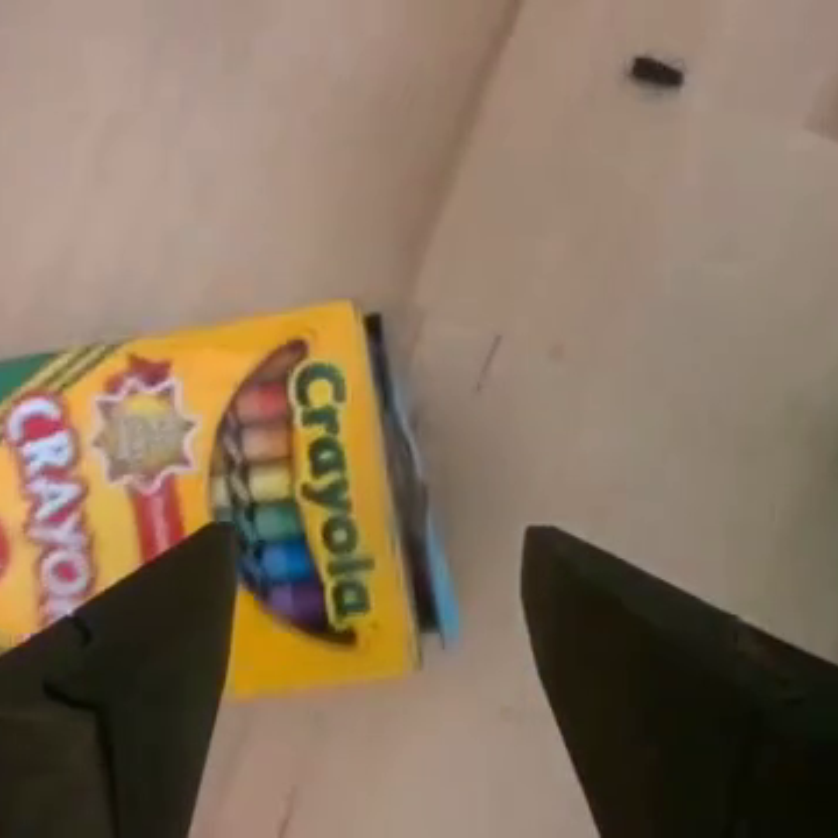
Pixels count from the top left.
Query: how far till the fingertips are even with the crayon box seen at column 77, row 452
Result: 3.8 centimetres.
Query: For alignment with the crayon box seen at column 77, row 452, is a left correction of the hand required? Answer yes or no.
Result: Yes.
